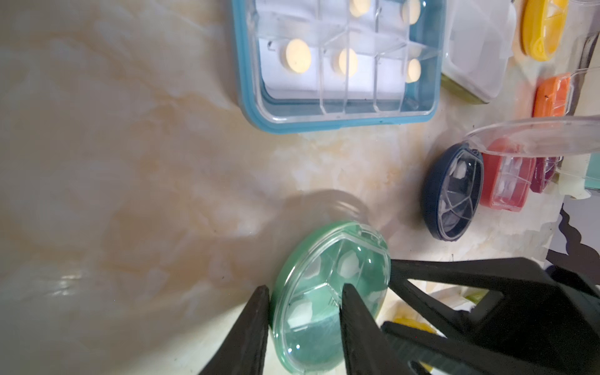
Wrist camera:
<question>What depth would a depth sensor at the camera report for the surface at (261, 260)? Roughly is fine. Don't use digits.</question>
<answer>four inches</answer>
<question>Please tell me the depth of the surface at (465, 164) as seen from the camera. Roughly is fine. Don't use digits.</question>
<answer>six inches</answer>
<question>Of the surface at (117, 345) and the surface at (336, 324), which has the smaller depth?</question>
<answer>the surface at (117, 345)</answer>
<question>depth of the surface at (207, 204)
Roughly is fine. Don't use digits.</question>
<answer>three inches</answer>
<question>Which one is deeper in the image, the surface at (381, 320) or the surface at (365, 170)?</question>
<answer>the surface at (381, 320)</answer>
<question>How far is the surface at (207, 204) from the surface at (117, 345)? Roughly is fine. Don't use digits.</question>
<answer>two inches</answer>
